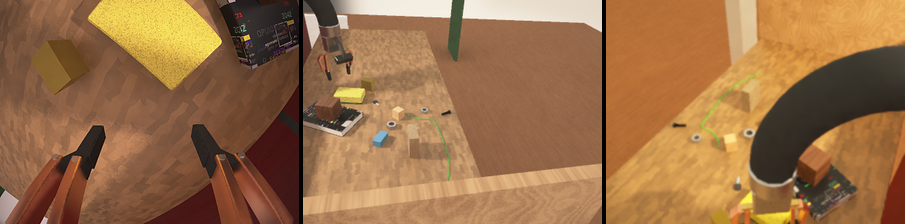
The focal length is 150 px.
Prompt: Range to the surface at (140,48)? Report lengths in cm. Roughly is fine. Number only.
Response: 11

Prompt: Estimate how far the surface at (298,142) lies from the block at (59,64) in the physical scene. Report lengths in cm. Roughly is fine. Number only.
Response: 40

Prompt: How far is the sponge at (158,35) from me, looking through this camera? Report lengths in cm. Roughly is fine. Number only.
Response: 11

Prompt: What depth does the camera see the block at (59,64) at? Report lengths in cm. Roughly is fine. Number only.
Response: 11

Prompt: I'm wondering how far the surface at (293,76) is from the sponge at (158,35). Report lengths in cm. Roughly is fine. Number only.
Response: 23

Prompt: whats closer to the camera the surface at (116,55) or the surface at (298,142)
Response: surface at (116,55)

